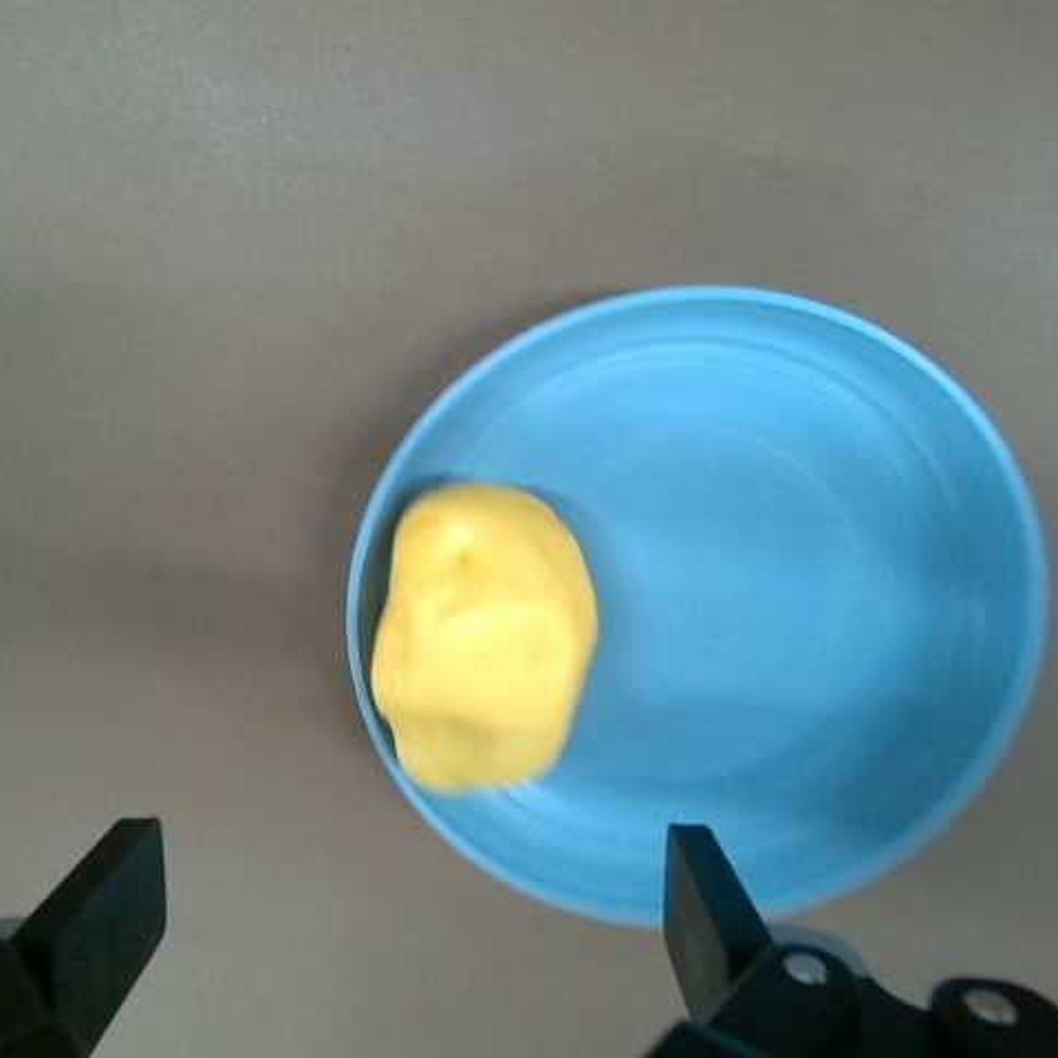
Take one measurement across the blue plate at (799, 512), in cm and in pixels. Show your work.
Real size ≈ 19.9 cm
Edge pixels: (349, 628), (1046, 578)
Size in pixels = √((1046 - 349)² + (628 - 578)²) = 699 px
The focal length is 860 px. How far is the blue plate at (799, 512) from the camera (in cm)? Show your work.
Distance = focal length × real size / size in pixels = 860 × 19.9 / 699 = 24.5 cm
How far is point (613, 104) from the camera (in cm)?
23.3
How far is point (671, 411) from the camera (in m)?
0.25
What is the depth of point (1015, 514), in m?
0.23
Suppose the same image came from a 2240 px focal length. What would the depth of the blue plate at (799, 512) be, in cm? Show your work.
Distance = focal length × real size / size in pixels = 2240 × 19.9 / 699 = 63.8 cm
